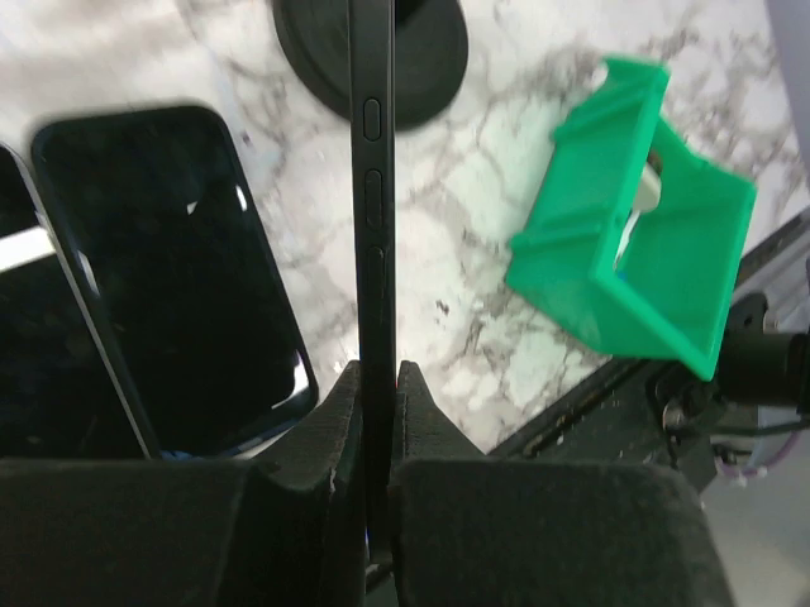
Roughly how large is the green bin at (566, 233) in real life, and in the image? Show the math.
True span: about 16.7 cm
Edge pixels: (600, 351), (661, 117)
Span in pixels = sqrt((661 - 600)^2 + (351 - 117)^2) = 242 px
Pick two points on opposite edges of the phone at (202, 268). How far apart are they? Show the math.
True span: about 7.7 cm
Edge pixels: (85, 310), (269, 245)
Span in pixels = sqrt((269 - 85)^2 + (310 - 245)^2) = 195 px
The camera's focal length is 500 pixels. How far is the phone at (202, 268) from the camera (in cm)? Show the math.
Depth = focal length * true span / span in pixels = 500 * 7.7 / 195 = 19.7 cm
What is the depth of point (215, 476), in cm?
3.4
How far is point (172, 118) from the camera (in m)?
0.21
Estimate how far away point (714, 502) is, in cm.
42.3
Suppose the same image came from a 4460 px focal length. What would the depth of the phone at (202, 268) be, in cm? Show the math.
Depth = focal length * true span / span in pixels = 4460 * 7.7 / 195 = 176.1 cm
